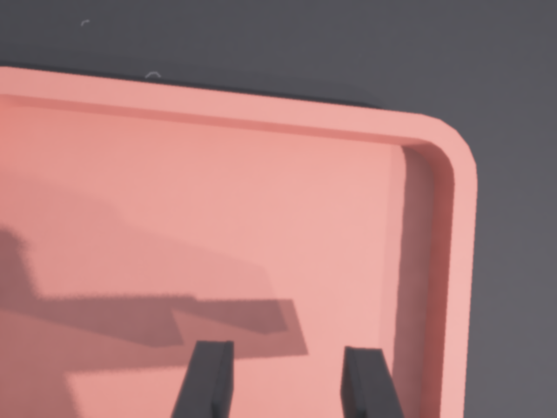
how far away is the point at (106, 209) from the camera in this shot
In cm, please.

approx. 12.5 cm

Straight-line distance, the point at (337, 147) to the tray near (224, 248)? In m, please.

approx. 0.050 m

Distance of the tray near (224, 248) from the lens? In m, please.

approx. 0.129 m

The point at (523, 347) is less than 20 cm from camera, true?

yes

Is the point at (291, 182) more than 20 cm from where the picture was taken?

no

